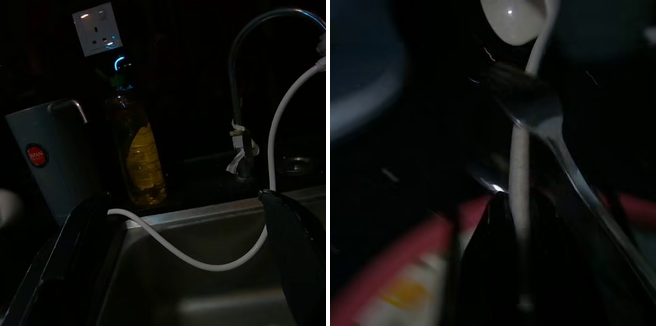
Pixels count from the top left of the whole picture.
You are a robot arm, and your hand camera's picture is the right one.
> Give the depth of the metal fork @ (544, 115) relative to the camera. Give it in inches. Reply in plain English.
4.0 in, roughly.
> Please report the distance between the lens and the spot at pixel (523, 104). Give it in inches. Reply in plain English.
Around 4.1 in.
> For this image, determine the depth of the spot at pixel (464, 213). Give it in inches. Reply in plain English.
5.7 in or so.
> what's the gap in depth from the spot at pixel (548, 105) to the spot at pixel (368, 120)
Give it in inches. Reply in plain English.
Something like 5.9 in.
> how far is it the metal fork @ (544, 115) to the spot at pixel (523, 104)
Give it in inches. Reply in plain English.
Roughly 0.4 in in a straight line.
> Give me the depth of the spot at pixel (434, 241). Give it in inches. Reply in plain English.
I'd estimate 5.4 in.
